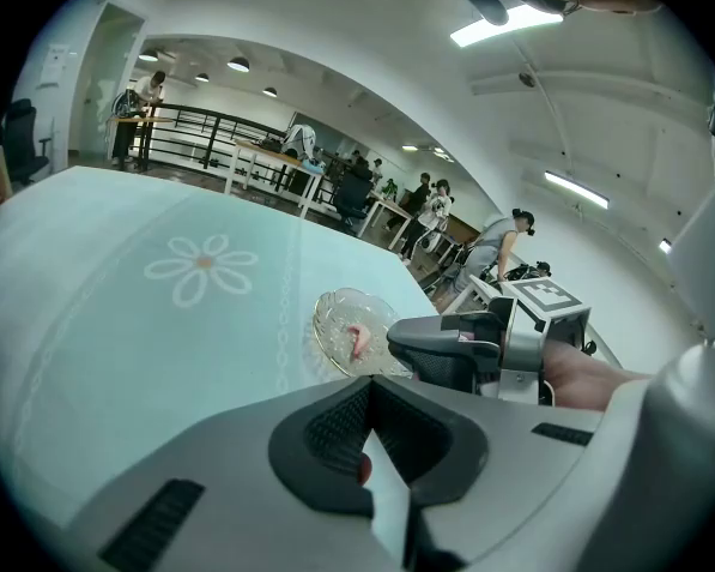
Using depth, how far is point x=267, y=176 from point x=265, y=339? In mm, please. 3232
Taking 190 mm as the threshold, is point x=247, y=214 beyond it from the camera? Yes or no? yes
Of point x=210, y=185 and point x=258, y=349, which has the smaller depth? point x=258, y=349
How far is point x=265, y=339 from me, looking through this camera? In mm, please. 182
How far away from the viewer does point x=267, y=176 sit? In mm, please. 2506
